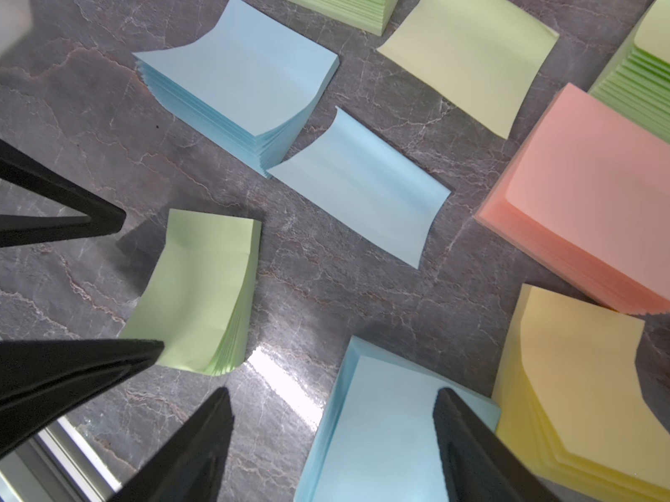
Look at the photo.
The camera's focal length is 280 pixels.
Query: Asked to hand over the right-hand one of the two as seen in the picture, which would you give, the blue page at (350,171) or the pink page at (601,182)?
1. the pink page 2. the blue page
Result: 1. the pink page
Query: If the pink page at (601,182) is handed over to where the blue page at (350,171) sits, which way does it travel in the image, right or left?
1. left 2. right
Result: 1. left
